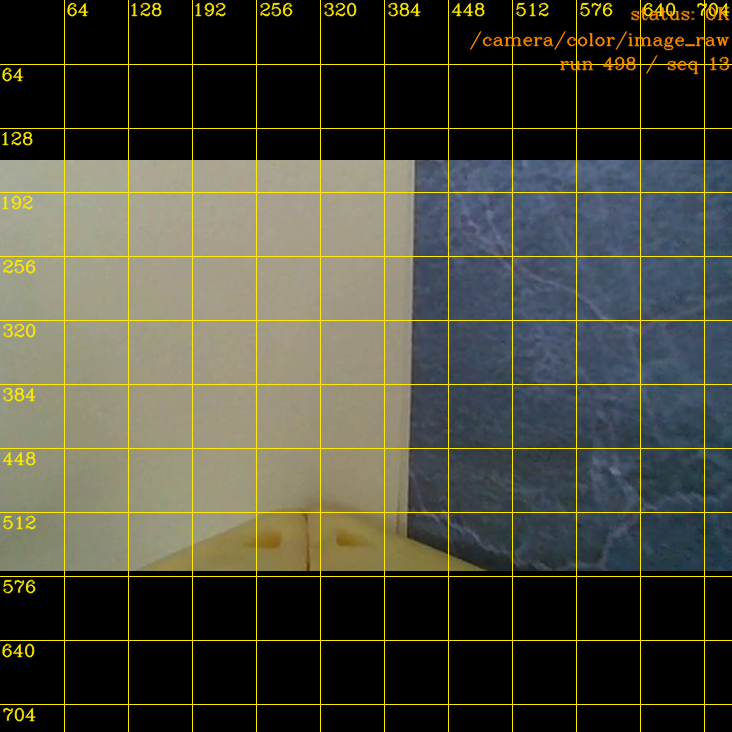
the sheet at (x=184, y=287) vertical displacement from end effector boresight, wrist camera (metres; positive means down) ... -0.04
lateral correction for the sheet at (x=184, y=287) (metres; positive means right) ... -0.02
